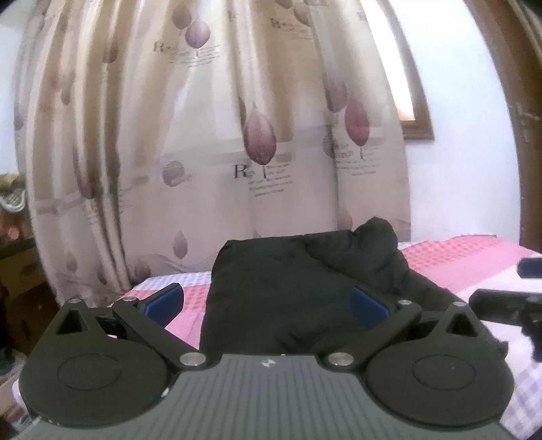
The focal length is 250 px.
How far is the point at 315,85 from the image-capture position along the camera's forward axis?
0.635m

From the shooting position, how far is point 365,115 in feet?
2.113

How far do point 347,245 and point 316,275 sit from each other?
6.9cm

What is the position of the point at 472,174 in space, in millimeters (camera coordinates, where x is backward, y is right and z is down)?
(-673, 730, -187)

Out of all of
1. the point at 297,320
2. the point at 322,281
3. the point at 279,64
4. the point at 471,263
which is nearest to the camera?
the point at 297,320

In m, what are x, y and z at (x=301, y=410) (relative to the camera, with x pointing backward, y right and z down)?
(-0.042, 0.007, 0.038)

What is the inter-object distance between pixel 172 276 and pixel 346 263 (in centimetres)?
62.7

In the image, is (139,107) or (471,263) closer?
(471,263)

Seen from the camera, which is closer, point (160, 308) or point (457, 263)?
point (160, 308)

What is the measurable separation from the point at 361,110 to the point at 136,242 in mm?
808

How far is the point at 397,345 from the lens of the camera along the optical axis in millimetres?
61

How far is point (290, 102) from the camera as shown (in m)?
0.666

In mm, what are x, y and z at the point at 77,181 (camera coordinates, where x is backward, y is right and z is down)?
(-662, -655, -152)

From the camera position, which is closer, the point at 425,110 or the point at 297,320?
the point at 297,320

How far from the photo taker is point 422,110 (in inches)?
26.17

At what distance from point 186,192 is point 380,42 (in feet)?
2.795

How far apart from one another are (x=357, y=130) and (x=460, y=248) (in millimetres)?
472

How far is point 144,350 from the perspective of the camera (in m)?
0.058

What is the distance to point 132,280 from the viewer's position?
0.755 m

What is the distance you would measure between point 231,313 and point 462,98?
1000 millimetres

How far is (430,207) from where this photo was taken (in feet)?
2.377

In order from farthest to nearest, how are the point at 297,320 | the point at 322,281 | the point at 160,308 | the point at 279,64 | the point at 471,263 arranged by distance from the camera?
the point at 279,64, the point at 471,263, the point at 322,281, the point at 297,320, the point at 160,308

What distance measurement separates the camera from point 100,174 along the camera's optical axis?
2.199ft
